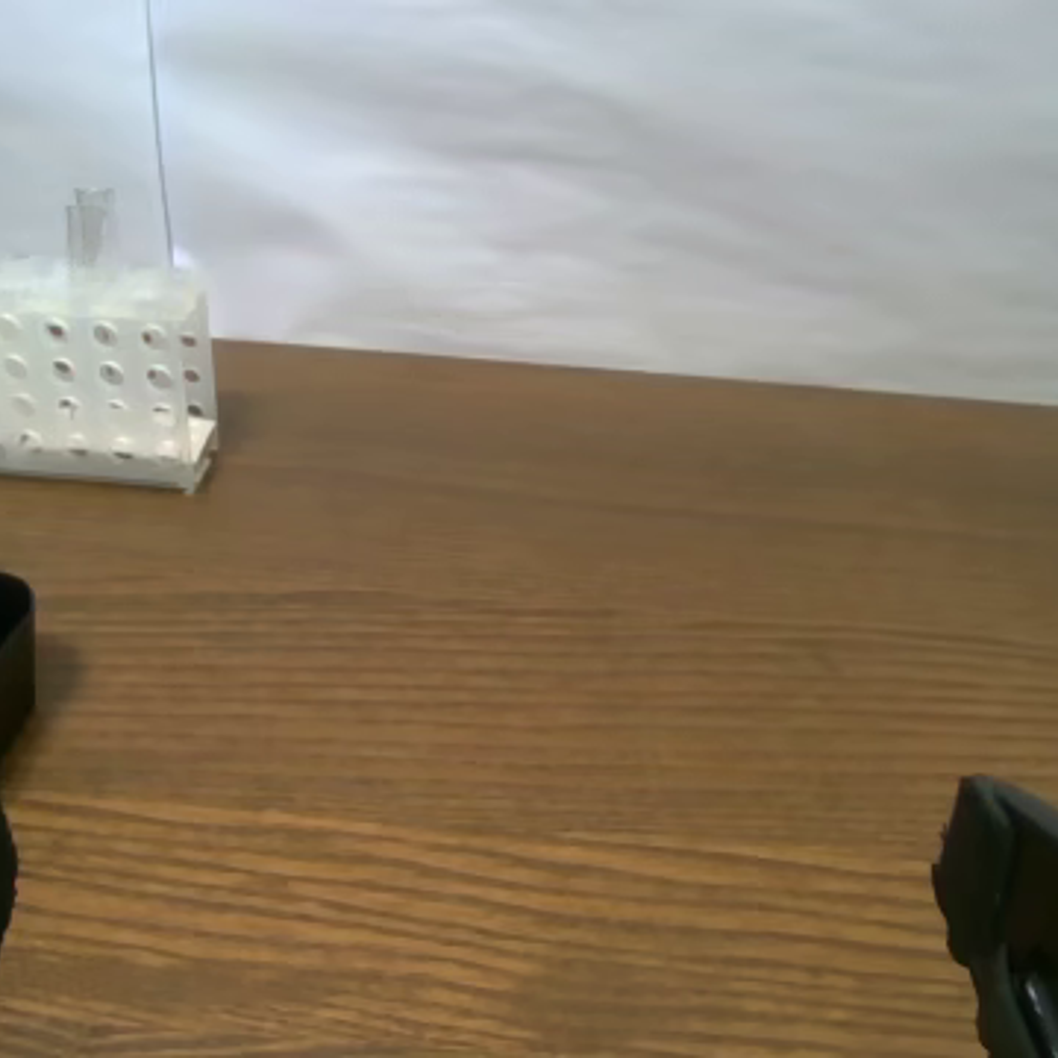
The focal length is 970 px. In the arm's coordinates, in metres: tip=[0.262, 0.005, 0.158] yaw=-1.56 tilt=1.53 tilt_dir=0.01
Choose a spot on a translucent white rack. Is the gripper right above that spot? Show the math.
Translucent white rack: at (10, 365)
Spot straight below the gripper: below the picture
Offset right in the picture ~ -0.212 m
Offset up in the picture ~ 0.345 m
Picture right, in the arm's axes = (cos(yaw), sin(yaw)) = (cos(-1.56), sin(-1.56)) = (0.011, -1.000)
Picture up, in the arm's axes = (-sin(yaw), cos(yaw)) = (1.000, 0.011)
Move = offset right * picture right + offset up * picture up = -0.212 * (0.011, -1.000) + 0.345 * (1.000, 0.011) = (0.343, 0.216) m
New position = tip + move = (0.262, 0.005) + (0.343, 0.216) = (0.605, 0.221) m
Distance to move = sqrt(0.343**2 + 0.216**2) = 0.405 m
Lined up (within 0.02 m)? 0.405 >= 0.02, so no
